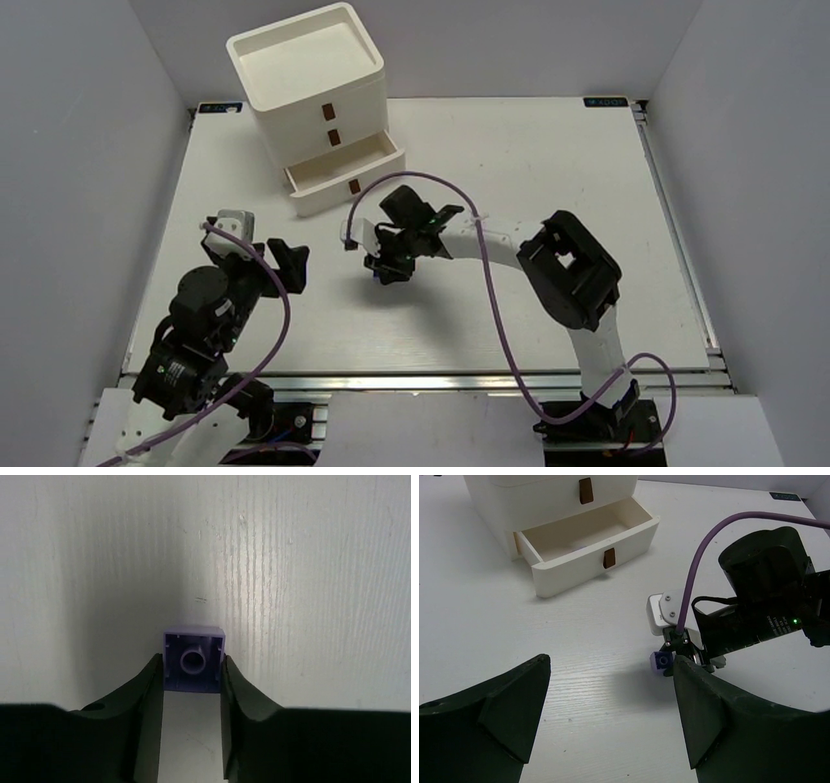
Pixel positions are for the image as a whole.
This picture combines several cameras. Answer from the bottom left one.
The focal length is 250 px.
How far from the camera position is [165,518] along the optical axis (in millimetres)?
136

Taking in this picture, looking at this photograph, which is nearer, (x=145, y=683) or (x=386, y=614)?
(x=145, y=683)

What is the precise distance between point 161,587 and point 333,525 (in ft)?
0.338

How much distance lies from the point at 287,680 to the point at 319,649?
28mm

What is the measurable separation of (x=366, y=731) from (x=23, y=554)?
0.169m

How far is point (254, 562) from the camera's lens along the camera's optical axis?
0.469 feet

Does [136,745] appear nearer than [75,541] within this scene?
Yes

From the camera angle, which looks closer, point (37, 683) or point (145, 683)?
point (145, 683)

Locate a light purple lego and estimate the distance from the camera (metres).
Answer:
(194,660), 0.136 metres

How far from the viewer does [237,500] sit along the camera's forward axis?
0.136 metres

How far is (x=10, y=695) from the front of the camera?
0.152 meters

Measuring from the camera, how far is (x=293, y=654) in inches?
6.08

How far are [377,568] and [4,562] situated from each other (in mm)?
212

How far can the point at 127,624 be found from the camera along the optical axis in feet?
0.480

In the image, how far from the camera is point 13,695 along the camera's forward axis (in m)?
0.152

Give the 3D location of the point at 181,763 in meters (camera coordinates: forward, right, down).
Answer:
(0.166, -0.016, 0.087)

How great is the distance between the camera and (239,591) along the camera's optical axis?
0.478 feet

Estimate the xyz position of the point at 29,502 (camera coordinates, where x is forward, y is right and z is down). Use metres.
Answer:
(0.132, -0.093, -0.069)
